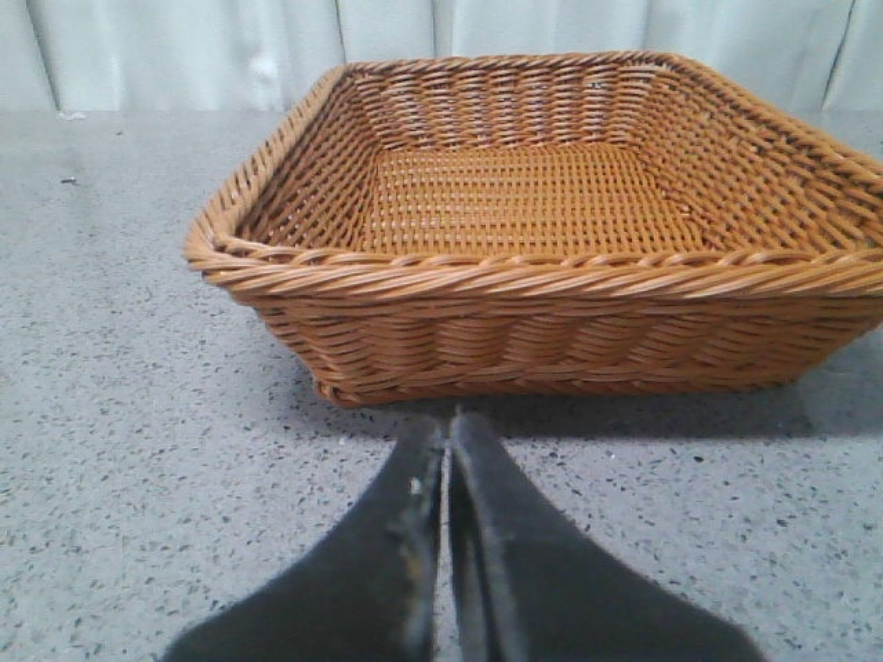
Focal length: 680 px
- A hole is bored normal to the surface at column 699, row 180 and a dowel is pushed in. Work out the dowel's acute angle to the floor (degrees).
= 26
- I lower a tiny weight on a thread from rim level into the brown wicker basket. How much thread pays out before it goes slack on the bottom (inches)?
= 2
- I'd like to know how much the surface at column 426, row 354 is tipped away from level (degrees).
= 66
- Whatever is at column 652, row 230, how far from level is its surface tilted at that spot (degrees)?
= 2
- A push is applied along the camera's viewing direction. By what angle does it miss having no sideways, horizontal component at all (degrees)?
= 59
